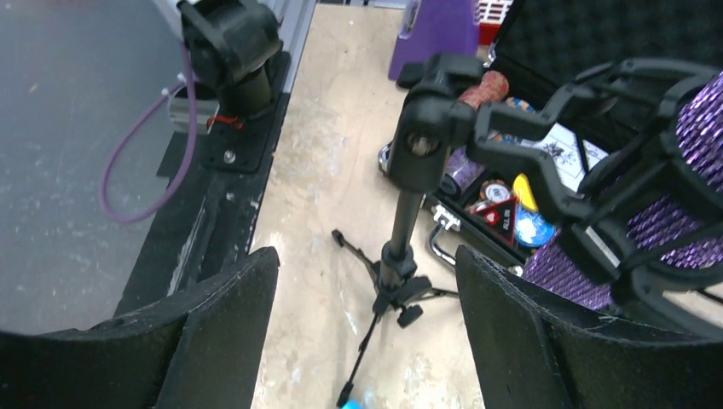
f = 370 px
Pixel (447,197) is how far from pixel (500,223) (cm)?

6.3

Which is farther from the spot the photo was taken from, pixel (108,150) or pixel (13,265)?

pixel (108,150)

Find the black tripod stand. Give the pixel, then the depth in cm.

(398,247), 20.2 cm

